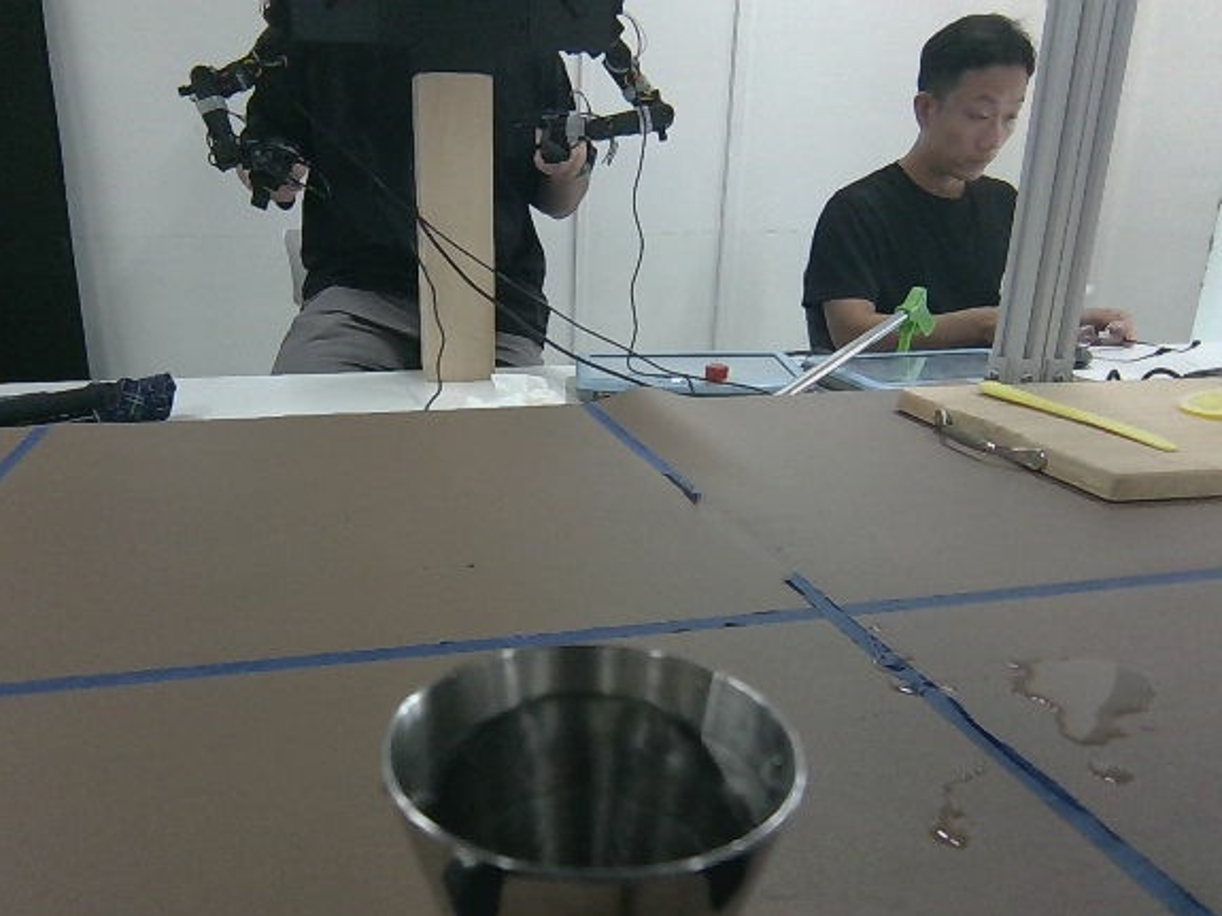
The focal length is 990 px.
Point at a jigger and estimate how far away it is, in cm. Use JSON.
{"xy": [596, 795], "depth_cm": 13.2}
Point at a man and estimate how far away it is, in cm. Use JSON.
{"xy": [927, 222], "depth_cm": 191.5}
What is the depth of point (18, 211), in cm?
217.4
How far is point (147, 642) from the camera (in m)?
0.393
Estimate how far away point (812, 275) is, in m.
1.962
